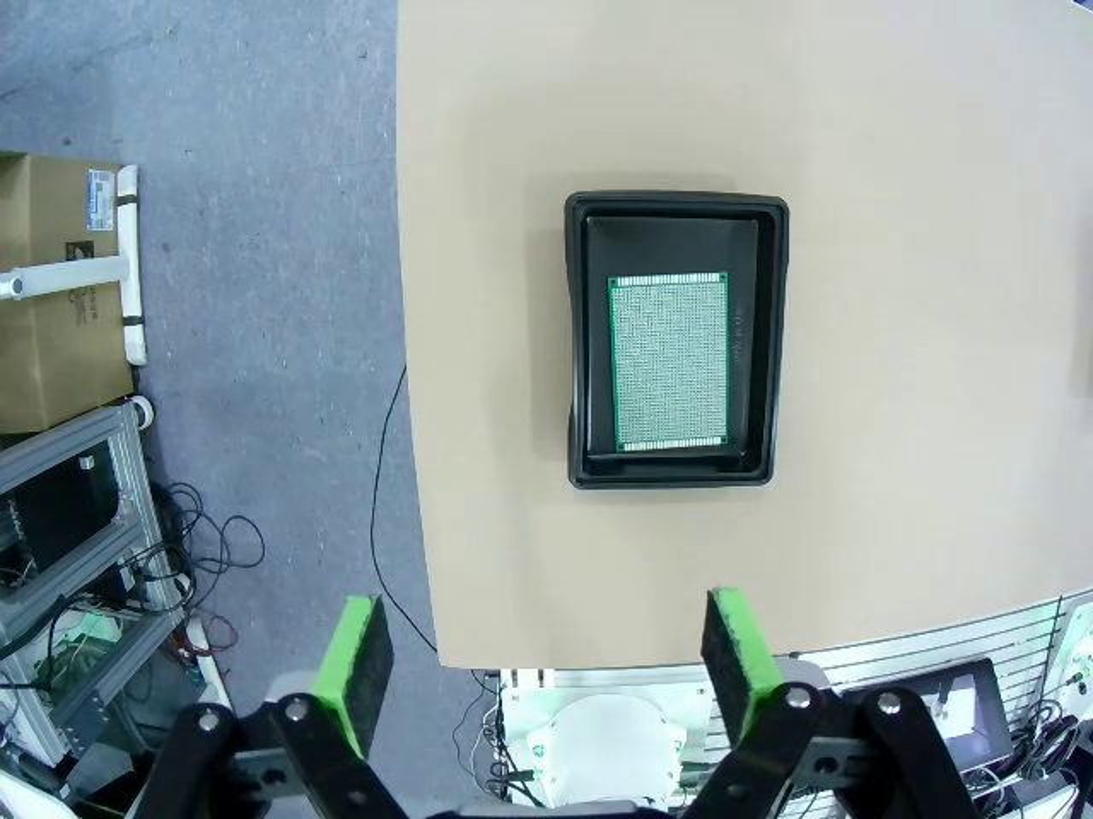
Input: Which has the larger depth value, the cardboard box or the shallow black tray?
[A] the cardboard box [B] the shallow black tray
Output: A
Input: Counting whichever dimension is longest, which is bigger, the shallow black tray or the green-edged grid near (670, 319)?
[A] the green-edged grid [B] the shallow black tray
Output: B
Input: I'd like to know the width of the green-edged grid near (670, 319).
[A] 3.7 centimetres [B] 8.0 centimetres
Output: B
